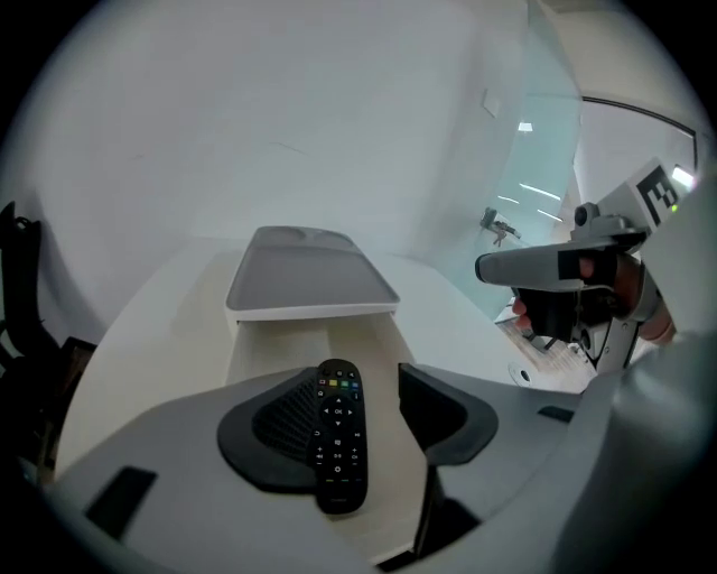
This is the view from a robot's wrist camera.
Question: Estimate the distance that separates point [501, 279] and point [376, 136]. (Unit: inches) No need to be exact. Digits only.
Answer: 18

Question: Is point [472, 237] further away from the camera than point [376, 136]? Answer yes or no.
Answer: Yes

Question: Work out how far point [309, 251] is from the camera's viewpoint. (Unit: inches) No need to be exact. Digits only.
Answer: 10

